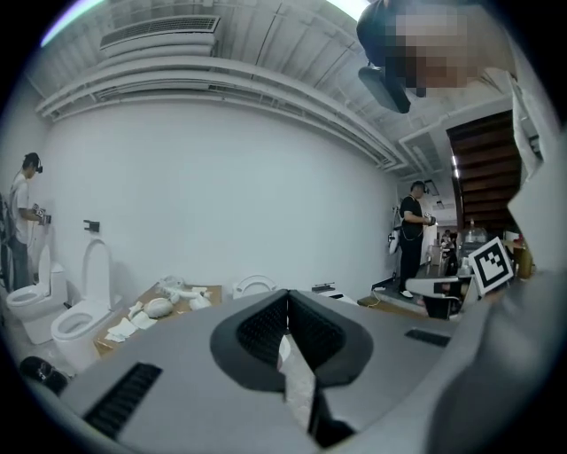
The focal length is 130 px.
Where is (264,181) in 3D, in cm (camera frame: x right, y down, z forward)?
(-19.6, -44.0, 126.6)

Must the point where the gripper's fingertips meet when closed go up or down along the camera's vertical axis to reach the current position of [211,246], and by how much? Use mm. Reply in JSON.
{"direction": "down", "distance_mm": 125}

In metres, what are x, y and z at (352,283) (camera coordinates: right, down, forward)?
(0.963, 0.814, 1.703)

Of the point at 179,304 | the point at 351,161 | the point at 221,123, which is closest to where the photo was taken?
the point at 179,304

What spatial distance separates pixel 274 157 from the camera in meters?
1.32

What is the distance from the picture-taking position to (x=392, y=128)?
4.827 feet

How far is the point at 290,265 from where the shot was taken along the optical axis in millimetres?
1335

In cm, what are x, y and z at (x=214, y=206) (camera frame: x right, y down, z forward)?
(-60.6, -17.5, 108.2)

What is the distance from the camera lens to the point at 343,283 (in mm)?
1629

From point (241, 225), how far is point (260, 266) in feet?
1.36

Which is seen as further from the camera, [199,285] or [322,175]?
[322,175]

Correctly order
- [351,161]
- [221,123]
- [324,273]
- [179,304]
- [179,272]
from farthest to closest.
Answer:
[351,161] > [324,273] > [221,123] > [179,272] > [179,304]

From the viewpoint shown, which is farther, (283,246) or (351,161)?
(351,161)

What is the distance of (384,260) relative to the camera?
2.10 metres

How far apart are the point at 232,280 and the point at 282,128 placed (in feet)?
5.64

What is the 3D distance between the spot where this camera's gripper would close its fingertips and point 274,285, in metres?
1.01

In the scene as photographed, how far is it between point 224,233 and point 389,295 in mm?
2533

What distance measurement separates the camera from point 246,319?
6.7cm

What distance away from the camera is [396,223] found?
2319 mm

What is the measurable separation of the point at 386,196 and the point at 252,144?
98.94 inches

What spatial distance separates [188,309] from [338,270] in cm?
160.5

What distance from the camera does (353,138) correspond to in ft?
5.49

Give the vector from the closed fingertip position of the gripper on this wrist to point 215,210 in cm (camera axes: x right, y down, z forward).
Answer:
(-60.4, -18.9, 97.4)

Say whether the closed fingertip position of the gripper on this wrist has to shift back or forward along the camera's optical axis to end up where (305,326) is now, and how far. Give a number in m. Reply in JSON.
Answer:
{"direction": "back", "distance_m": 0.024}

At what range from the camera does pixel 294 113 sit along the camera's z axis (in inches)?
51.67

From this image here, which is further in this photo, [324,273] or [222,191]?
[324,273]

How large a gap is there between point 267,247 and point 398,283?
2.78 metres
